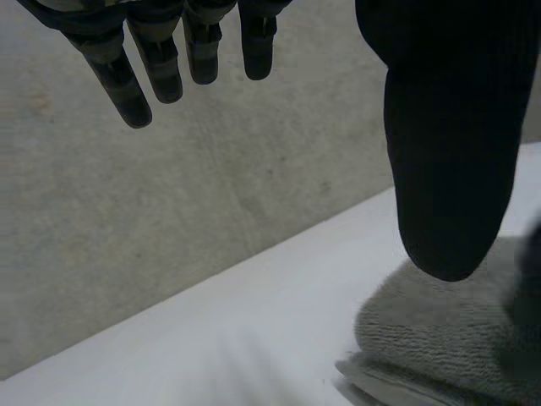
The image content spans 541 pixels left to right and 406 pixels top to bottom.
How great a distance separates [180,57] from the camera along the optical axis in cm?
63.7

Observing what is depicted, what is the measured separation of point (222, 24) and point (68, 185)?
1.411 feet

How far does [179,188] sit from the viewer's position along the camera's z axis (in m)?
0.647

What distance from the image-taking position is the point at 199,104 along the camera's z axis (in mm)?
656

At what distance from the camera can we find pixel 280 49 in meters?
0.716

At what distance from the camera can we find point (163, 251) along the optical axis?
0.639 metres

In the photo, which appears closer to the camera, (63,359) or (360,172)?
(63,359)

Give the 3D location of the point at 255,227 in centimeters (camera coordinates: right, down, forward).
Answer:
(-3.3, 4.5, 70.7)

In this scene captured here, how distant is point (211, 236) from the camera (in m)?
0.673

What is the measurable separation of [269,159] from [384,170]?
0.308m

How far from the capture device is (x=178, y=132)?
2.111ft

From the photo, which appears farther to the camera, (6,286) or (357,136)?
(357,136)

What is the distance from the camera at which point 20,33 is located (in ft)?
1.791

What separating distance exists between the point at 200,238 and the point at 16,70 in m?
0.420

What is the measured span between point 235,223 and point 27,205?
14.40 inches

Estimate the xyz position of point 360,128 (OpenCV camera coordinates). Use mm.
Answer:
(215, -187, 797)

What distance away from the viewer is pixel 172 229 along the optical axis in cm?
64.4

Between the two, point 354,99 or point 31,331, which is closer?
point 31,331

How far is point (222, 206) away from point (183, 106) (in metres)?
0.212

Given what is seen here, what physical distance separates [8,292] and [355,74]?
32.39 inches

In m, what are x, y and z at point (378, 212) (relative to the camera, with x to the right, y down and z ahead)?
(0.213, 0.014, 0.662)
